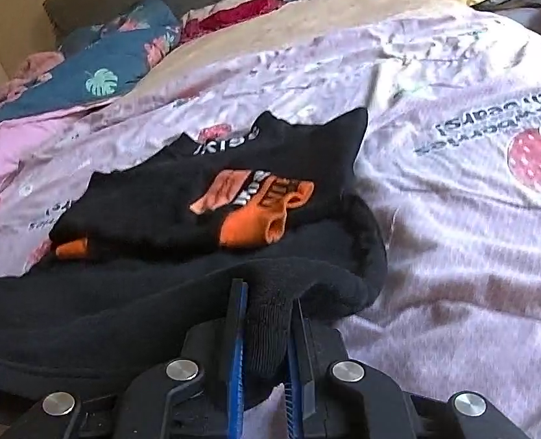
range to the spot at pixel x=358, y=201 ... 12.1 inches
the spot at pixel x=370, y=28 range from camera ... 28.3 inches
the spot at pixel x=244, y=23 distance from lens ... 62.1 inches
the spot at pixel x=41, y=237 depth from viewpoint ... 20.2 inches
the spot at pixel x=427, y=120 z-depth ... 15.9 inches
